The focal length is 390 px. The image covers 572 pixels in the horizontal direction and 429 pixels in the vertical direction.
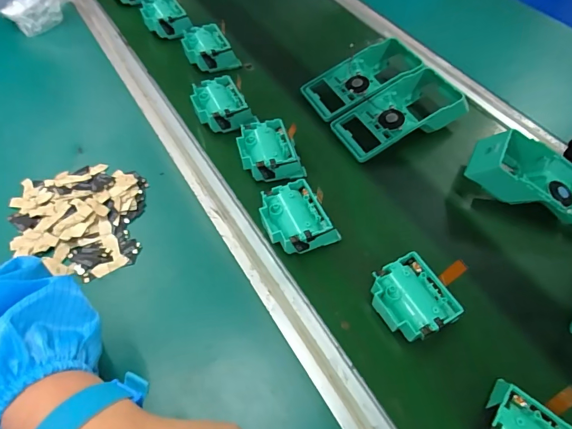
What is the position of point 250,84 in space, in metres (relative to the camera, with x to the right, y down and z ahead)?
(-0.057, -0.212, 0.639)

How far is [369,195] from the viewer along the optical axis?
49.5 centimetres

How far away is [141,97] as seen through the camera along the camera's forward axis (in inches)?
22.78

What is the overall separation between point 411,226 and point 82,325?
0.359m

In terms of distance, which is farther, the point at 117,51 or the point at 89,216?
the point at 117,51

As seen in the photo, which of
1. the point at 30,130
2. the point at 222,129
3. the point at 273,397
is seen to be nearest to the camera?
the point at 273,397

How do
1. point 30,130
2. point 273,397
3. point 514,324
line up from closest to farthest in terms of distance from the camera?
point 273,397 < point 514,324 < point 30,130

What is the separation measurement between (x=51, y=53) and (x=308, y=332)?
61.4 cm

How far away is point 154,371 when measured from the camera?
36.4cm

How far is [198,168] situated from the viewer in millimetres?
504

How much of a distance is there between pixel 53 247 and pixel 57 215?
0.039 metres

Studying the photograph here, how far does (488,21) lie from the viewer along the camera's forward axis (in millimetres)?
951

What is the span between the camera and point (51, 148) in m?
0.568

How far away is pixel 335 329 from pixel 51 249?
1.033 ft

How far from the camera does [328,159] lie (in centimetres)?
54.1

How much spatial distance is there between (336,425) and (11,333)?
0.260 m

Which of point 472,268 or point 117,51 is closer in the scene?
point 472,268

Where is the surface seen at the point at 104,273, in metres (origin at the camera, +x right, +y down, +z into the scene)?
(-0.193, 0.063, 0.417)

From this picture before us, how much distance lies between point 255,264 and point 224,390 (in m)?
0.129

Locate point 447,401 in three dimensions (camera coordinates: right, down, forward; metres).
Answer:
(0.149, 0.172, 0.361)

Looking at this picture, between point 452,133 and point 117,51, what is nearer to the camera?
point 452,133

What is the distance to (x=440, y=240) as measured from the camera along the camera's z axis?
1.518 feet

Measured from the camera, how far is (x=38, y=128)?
0.595 metres
